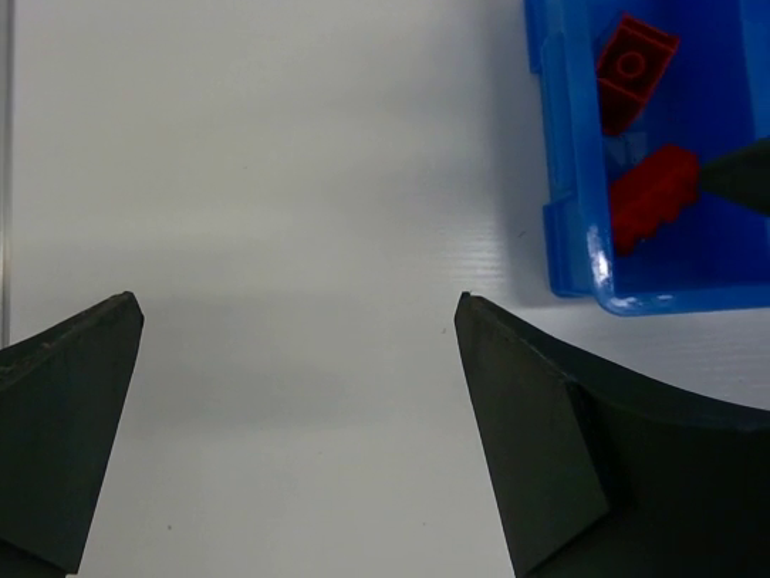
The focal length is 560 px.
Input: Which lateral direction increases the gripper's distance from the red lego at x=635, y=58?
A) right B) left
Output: B
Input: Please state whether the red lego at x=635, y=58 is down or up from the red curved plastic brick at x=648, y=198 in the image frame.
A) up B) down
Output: A
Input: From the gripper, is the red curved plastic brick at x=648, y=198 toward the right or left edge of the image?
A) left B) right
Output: B
